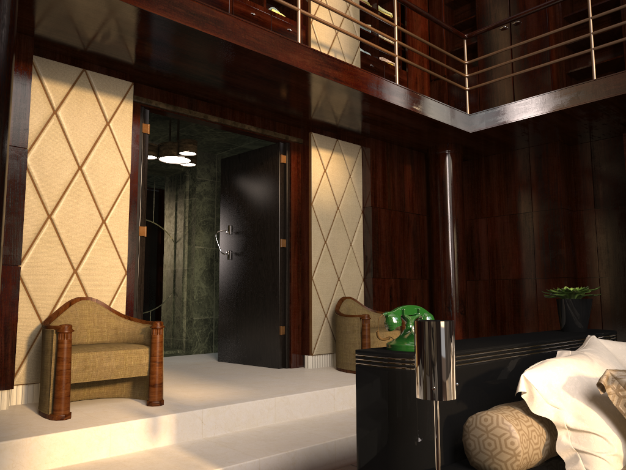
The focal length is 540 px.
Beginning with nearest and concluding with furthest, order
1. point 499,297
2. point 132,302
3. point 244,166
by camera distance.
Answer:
point 132,302 < point 244,166 < point 499,297

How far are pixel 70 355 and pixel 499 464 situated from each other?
194 centimetres

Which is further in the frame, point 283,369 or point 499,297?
point 499,297

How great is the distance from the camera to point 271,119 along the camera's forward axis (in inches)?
167

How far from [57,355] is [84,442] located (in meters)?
0.42

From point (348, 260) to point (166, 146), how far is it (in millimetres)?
1745

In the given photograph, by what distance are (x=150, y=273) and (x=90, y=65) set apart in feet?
8.43

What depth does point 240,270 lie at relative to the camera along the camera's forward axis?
4.56 m

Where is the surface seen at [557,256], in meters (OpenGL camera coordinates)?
(2.16, -0.19, -4.78)

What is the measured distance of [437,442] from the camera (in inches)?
49.9

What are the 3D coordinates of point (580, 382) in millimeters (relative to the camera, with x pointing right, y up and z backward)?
(723, -397, -1466)

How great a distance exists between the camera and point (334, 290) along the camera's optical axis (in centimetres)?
440

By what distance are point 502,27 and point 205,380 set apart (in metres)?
4.13

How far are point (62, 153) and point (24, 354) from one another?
1098mm

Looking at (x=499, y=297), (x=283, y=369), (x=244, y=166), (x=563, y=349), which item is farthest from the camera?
(x=499, y=297)

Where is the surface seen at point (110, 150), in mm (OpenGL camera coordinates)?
(-1199, 499, -3217)

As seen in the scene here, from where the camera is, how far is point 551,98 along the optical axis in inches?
162

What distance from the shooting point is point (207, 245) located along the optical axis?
546cm

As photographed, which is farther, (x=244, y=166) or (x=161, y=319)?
(x=161, y=319)

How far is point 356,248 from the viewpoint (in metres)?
4.60

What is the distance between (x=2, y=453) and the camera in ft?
6.76

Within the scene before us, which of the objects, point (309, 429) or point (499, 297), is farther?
point (499, 297)

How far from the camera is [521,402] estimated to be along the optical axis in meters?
1.54
